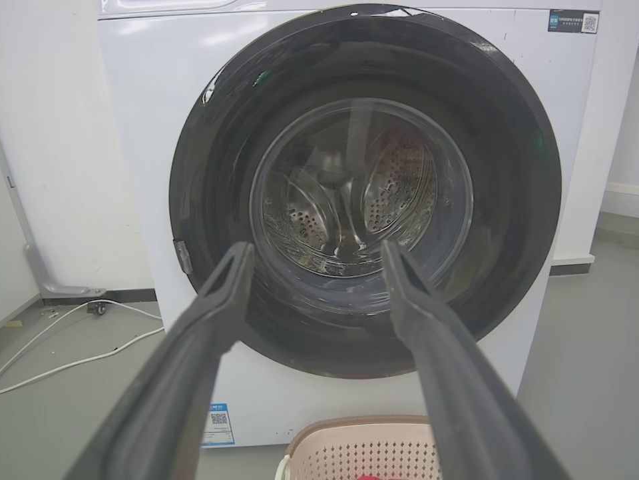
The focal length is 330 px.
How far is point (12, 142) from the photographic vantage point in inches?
37.11

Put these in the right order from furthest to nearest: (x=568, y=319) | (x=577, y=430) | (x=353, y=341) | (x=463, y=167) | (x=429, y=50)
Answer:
1. (x=568, y=319)
2. (x=577, y=430)
3. (x=353, y=341)
4. (x=463, y=167)
5. (x=429, y=50)

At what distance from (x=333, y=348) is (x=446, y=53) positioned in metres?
0.409

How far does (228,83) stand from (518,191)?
0.367m

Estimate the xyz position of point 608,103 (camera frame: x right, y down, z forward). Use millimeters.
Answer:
(919, -435, 981)

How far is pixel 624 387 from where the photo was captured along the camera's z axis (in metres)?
0.731

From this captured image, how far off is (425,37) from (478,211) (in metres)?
0.224

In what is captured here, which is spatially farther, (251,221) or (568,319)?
(568,319)

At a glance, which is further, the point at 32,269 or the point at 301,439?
the point at 32,269

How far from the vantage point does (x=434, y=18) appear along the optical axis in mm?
324

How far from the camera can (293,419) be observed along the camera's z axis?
0.605m

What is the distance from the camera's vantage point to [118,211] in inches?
41.00

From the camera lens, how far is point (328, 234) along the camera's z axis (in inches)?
20.39

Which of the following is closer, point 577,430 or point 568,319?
point 577,430

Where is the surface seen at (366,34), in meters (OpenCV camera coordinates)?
(0.049, -0.216, 0.334)

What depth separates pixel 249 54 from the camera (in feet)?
1.128

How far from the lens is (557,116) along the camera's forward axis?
1.357 feet

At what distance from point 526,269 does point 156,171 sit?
0.505 m

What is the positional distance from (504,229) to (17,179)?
131.8 cm

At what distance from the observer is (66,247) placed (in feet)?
3.557

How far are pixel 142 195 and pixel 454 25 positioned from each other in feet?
1.389

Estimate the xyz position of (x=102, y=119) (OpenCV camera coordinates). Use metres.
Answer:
(-0.626, -0.347, 0.927)

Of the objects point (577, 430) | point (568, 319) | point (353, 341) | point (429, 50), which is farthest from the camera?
point (568, 319)
